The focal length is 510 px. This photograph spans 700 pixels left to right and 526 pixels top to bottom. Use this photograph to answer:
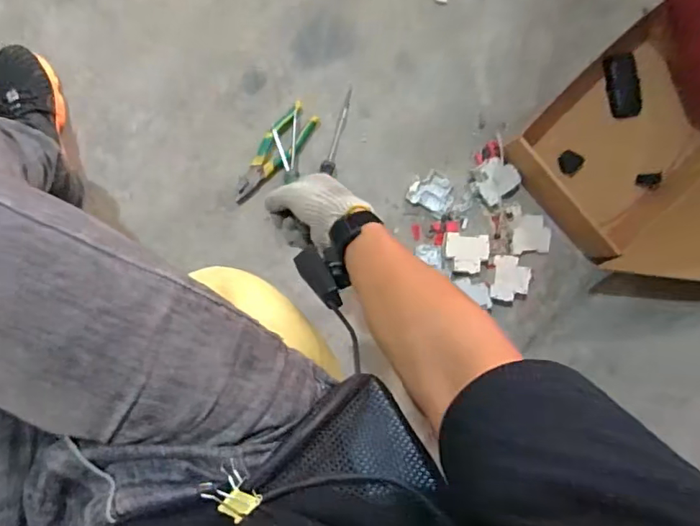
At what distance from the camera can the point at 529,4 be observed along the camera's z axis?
3.297 ft

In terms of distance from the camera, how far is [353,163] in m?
0.919

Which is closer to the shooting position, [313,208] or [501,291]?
[313,208]

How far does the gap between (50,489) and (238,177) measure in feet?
2.089

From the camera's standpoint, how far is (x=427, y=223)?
95.0 cm

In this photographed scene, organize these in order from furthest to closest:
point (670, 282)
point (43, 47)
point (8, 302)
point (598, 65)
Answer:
point (598, 65) > point (670, 282) > point (43, 47) > point (8, 302)

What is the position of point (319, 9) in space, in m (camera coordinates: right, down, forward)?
(-0.059, -0.435, 0.892)

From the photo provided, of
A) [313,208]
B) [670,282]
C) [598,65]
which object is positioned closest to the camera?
[313,208]

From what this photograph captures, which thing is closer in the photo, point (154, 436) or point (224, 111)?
point (154, 436)

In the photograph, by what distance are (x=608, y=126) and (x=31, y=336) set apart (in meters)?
1.109

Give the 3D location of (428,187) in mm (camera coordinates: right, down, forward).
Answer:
(133, -134, 954)

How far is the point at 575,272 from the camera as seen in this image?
3.249 ft

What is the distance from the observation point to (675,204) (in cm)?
95.7

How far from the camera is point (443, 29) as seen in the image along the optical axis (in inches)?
37.92

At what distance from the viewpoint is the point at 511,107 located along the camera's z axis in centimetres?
98.8

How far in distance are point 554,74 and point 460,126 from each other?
0.623ft

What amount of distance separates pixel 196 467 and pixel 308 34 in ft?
2.556

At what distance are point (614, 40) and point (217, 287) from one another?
0.908 m

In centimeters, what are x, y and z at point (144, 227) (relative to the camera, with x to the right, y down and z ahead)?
(-35.6, -6.2, 84.0)

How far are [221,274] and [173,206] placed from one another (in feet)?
1.266

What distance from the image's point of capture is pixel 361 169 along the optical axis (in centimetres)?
92.3

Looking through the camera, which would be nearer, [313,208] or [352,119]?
[313,208]

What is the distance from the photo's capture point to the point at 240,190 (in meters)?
0.864
